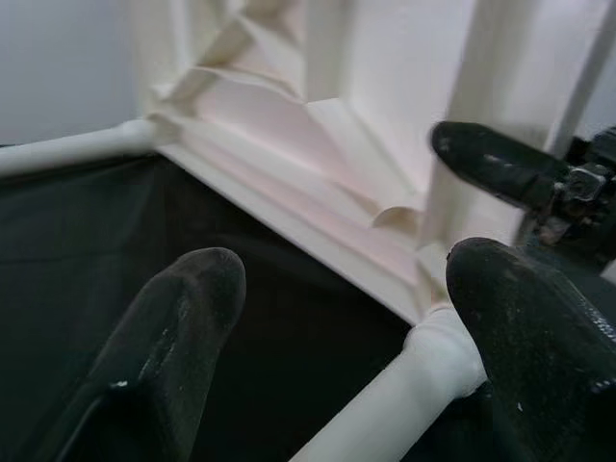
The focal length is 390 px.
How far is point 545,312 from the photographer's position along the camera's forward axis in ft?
0.213

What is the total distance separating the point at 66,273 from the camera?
0.342m

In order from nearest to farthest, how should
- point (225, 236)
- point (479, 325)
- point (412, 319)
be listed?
point (479, 325) → point (412, 319) → point (225, 236)

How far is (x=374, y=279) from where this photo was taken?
30.4 cm

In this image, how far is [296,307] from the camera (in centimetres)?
31.8

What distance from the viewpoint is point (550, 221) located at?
167 millimetres

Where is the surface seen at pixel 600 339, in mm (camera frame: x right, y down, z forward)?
(43, 16, 58)

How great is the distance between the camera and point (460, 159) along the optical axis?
179 mm

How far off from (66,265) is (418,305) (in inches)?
12.01

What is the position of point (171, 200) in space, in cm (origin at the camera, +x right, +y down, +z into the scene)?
(-16.2, -3.5, 45.7)

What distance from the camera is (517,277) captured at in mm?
73

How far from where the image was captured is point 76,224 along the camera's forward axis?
0.414m

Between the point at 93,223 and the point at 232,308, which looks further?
the point at 93,223

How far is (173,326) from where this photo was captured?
6.3 cm

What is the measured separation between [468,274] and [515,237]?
4.79 inches

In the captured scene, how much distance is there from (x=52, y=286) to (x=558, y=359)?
0.368m

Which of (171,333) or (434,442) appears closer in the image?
(171,333)

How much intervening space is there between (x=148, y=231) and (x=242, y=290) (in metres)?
0.344

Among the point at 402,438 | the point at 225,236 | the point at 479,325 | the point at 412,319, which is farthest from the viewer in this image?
the point at 225,236

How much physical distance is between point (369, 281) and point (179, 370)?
0.831ft

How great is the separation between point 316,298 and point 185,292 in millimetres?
262

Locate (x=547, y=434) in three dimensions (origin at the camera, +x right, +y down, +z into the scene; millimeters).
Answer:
(39, 34, 65)

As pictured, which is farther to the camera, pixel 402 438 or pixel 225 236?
pixel 225 236
